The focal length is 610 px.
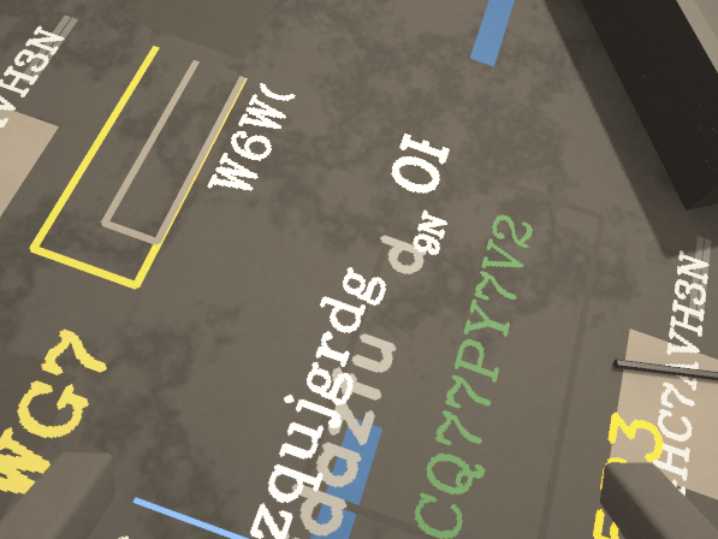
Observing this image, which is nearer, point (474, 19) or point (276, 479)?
point (276, 479)

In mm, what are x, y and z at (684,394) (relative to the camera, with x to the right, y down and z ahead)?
(119, 46, 223)

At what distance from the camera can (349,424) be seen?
0.673ft

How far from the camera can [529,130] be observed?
10.18 inches

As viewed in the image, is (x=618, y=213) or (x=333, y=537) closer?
(x=333, y=537)

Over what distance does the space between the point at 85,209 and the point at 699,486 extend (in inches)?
9.41

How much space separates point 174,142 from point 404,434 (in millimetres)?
141

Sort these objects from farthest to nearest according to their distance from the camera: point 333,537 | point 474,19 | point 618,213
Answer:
1. point 474,19
2. point 618,213
3. point 333,537

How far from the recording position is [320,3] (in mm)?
271

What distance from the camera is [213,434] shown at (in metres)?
0.199

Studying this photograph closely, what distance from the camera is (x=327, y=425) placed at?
20.4cm

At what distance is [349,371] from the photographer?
0.212 meters

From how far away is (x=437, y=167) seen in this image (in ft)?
0.809

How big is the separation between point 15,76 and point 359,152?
0.140m

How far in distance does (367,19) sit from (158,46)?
3.60 inches

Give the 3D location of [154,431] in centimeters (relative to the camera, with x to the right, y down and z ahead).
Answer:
(-6.6, 5.2, 19.7)

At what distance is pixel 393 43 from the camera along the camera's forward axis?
267mm

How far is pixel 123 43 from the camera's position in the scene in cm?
25.1

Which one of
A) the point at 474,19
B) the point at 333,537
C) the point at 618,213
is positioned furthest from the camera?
the point at 474,19

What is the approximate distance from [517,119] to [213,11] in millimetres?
140

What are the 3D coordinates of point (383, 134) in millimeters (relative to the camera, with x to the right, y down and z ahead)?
(10, -56, 249)

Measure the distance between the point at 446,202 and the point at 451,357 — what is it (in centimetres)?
6.3
